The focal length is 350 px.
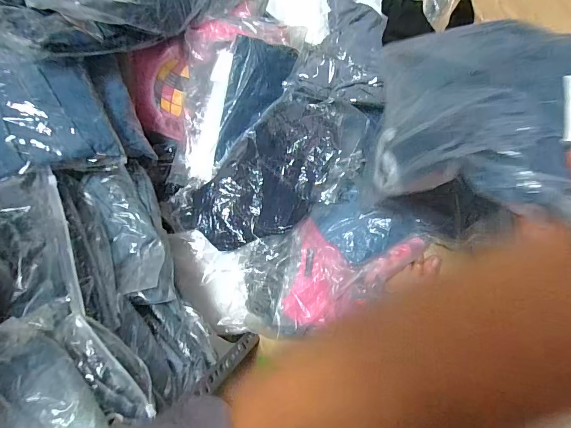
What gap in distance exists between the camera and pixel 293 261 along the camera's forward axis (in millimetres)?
588

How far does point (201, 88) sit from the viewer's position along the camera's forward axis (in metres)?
0.60

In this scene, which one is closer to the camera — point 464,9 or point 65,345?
point 65,345

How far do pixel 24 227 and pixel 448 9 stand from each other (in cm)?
69.9

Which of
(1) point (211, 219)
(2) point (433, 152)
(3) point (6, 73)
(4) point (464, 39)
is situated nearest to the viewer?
(2) point (433, 152)

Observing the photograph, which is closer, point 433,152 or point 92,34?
point 433,152

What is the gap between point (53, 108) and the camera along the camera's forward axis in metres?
0.46

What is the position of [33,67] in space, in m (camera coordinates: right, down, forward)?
(-0.303, -0.178, 0.450)

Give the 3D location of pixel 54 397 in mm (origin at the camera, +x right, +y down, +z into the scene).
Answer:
(-208, 167, 337)

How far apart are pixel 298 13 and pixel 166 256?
0.47m

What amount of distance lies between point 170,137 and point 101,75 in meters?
0.16

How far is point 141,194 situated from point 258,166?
18.0cm

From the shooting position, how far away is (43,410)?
330 millimetres

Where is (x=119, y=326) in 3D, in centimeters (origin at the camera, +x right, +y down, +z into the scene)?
(-19.1, 13.0, 42.4)

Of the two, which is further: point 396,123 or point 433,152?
point 396,123

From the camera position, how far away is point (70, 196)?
0.47m

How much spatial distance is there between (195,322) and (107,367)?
6.33 inches

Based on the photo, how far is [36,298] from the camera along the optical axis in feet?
1.26

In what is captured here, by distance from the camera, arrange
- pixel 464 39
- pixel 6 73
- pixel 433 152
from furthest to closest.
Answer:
pixel 6 73 > pixel 464 39 > pixel 433 152

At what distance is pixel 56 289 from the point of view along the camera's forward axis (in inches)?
15.56

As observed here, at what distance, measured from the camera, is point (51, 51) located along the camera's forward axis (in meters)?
0.45

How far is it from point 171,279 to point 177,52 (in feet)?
1.19

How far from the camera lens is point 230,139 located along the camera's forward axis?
2.006 feet
